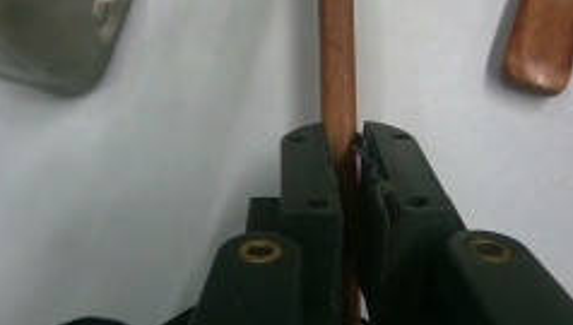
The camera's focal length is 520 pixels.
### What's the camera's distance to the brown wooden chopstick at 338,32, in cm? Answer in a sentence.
Along the camera's viewing axis, the brown wooden chopstick at 338,32 is 10.3 cm out.

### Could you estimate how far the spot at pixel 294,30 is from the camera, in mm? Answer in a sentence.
The spot at pixel 294,30 appears at a camera distance of 130 mm.

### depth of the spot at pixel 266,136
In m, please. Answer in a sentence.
Looking through the camera, the spot at pixel 266,136 is about 0.125 m away.

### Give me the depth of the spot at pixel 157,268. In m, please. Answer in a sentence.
The distance between the lens and the spot at pixel 157,268 is 0.120 m.

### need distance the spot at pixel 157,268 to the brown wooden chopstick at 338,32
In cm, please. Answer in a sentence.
The vector from the spot at pixel 157,268 to the brown wooden chopstick at 338,32 has a length of 6.6 cm.

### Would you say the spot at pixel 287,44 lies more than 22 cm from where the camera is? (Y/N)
N.

